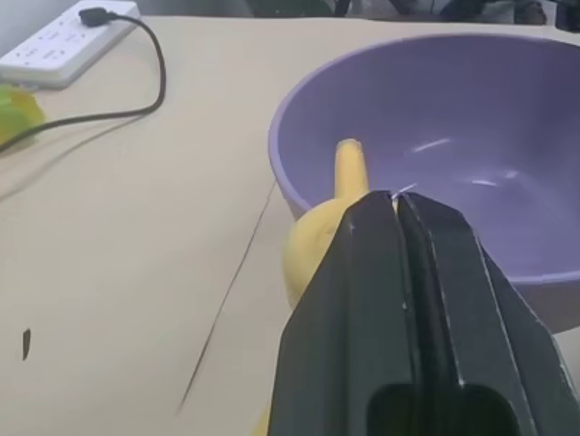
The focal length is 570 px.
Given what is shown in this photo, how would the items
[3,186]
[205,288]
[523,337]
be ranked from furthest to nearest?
[3,186], [205,288], [523,337]

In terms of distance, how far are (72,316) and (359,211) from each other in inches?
14.18

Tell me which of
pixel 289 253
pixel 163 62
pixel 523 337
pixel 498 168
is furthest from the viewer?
pixel 163 62

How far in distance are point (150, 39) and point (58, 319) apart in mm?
417

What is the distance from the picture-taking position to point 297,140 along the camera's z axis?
8.56 inches

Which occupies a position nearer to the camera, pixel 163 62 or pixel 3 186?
pixel 3 186

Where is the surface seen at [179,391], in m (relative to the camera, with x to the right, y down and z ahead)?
(-0.063, 0.100, 0.346)

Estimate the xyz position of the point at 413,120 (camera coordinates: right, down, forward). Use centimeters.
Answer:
(5.4, -4.3, 24.7)

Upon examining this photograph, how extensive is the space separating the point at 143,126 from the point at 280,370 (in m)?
0.53

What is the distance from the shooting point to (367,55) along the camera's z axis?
0.24 meters

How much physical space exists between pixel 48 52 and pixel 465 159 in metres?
0.56

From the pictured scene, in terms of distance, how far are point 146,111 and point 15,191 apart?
139mm

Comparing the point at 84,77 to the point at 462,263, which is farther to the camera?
the point at 84,77

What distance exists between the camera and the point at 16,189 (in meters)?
0.51

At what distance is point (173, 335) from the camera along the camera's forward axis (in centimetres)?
37.6

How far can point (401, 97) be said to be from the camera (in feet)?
0.80

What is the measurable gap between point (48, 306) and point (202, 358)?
0.12 metres

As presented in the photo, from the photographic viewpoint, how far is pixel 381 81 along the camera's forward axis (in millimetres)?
241

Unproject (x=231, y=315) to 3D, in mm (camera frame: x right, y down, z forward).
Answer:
(-37, 62, 380)

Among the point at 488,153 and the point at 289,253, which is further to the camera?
the point at 488,153

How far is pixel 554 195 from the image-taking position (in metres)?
0.22

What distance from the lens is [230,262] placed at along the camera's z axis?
41.4 centimetres

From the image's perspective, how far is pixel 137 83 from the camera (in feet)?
2.06
